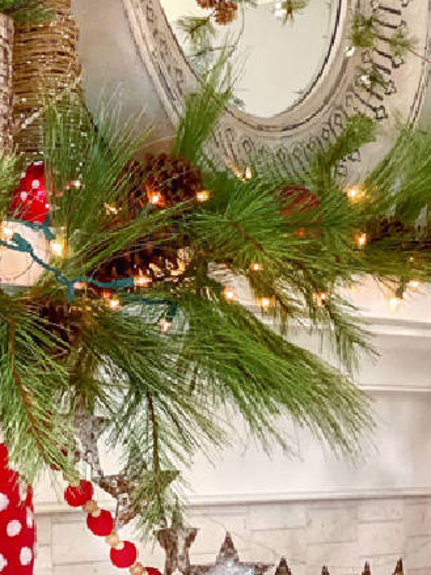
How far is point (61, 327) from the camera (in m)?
1.23
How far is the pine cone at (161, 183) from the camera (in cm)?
133.6
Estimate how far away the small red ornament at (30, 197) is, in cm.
129.2
